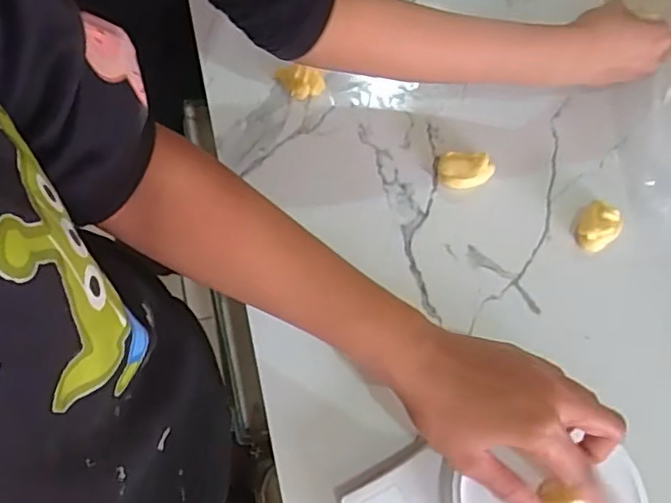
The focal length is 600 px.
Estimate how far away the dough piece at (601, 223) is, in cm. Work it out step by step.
Opposite edges: (596, 200), (596, 253)
Physical span ~ 4.3 cm
Span in the image = 253 - 200 = 53 px
Distance from the camera = focal length * physical span / span in the image = 600 * 4.3 / 53 = 48.7 cm
